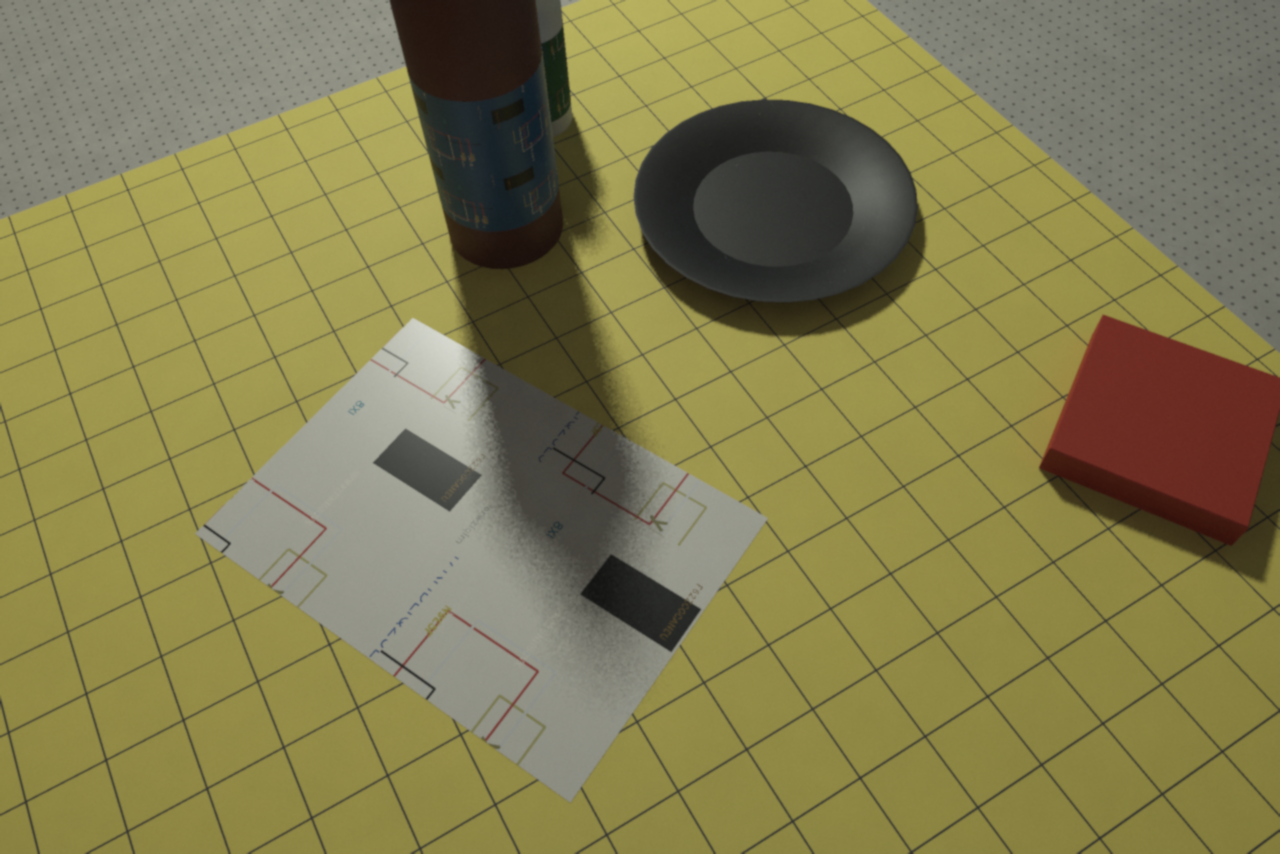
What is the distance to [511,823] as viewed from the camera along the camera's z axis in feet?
1.879

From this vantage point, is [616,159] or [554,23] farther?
[616,159]

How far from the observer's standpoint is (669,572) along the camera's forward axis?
2.137 feet

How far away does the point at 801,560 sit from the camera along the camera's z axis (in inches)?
25.74

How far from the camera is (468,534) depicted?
0.670 m

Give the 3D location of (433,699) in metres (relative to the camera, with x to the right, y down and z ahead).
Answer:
(-0.119, 0.157, 0.612)

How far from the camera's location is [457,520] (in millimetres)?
676

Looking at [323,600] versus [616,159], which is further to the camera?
[616,159]

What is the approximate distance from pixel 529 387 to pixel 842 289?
0.755 feet

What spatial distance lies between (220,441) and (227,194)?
23.8 cm

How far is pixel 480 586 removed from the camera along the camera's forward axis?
25.59 inches

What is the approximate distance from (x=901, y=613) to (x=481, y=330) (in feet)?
1.142

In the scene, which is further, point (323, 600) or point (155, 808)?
point (323, 600)

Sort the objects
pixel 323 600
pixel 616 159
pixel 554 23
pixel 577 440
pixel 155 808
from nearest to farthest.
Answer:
pixel 155 808 < pixel 323 600 < pixel 577 440 < pixel 554 23 < pixel 616 159

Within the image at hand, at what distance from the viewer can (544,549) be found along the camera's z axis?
0.663 metres

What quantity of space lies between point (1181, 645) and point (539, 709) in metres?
0.373

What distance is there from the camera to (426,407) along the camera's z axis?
72.4cm

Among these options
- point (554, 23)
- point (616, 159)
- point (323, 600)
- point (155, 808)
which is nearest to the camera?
point (155, 808)

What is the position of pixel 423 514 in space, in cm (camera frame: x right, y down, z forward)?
(-13.8, 5.6, 67.9)

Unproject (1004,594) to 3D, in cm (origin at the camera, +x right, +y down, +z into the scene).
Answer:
(21.9, 10.0, 63.8)

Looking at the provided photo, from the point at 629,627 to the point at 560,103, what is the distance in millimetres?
439

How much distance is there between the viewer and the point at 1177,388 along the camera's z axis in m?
0.686

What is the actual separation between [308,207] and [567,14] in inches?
12.02
